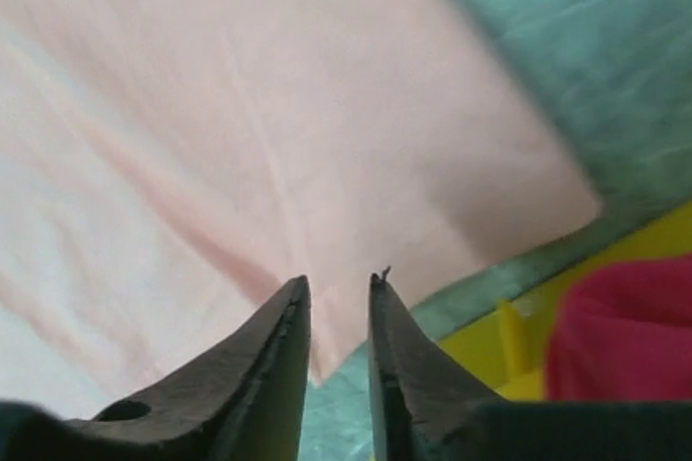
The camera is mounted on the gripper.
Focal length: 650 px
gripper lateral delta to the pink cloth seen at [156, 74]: 5.7 centimeters left
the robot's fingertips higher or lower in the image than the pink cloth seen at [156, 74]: lower
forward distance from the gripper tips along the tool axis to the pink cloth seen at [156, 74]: 7.5 centimeters
